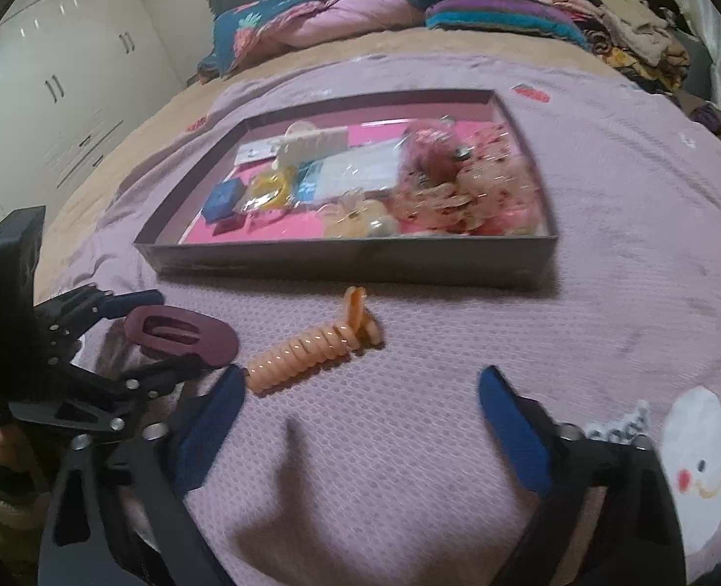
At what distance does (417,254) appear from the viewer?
0.15 meters

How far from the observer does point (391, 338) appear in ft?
0.50

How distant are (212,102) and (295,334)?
0.89 meters

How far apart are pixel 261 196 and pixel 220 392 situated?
18.2 cm

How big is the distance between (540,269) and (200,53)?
2.94 meters

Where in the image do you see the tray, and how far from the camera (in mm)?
(355, 259), 157 mm

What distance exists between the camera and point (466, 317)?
14.9cm

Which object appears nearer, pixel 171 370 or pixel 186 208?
pixel 171 370

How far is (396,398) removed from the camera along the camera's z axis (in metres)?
0.13

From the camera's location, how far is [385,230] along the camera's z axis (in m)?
0.17

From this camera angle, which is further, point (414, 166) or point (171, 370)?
point (414, 166)

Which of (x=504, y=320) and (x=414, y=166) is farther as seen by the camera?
(x=414, y=166)

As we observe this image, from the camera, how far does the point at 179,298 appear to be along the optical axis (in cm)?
20.5

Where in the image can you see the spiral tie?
[301,352]

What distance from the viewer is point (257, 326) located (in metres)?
0.17

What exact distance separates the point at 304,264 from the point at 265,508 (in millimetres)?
133

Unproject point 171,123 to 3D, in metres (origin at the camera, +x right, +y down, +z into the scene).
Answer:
(-0.611, -0.541, 0.715)

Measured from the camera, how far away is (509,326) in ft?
0.46

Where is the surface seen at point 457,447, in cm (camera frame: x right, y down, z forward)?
(4.2, 6.8, 11.5)
